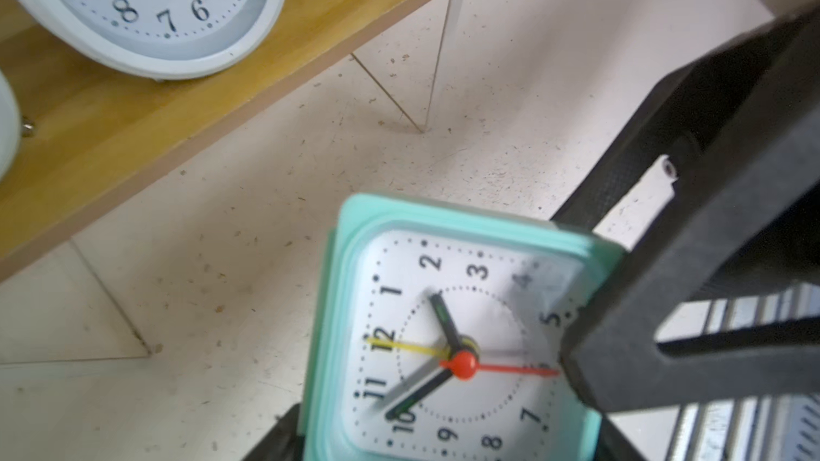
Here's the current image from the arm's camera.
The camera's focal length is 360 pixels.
[request] In the end effector's frame, what displacement reaches the mint-green square alarm clock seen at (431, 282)? Use a full sentence.
[reply] Along the gripper's own axes, the mint-green square alarm clock is offset from the fingertips by 0 cm to the left, 5 cm up and 1 cm back.
